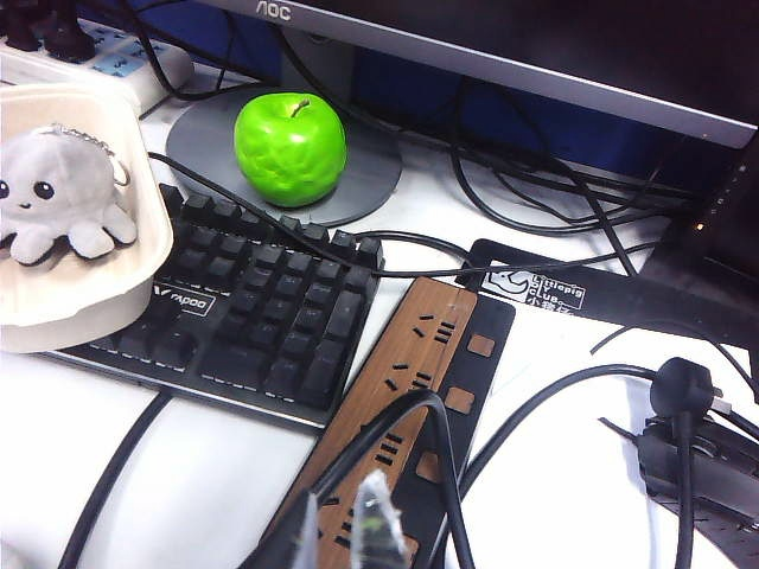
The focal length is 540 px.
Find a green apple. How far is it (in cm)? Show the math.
Pixel: (291, 153)
Endpoints: (289, 93), (289, 206)
Apparent size = 206 - 93 = 113 px
True size ~ 8.1 cm
Depth = focal length * true size / apparent size = 540 * 8.1 / 113 = 38.7 cm
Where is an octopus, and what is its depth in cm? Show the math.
Pixel: (59, 192)
Endpoints: (57, 125), (68, 243)
Apparent size = sqrt((68 - 57)**2 + (243 - 125)**2) = 119 px
True size ~ 6.3 cm
Depth = focal length * true size / apparent size = 540 * 6.3 / 119 = 28.6 cm
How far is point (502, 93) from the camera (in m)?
0.519
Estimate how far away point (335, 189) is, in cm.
44.0
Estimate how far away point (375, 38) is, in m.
0.347
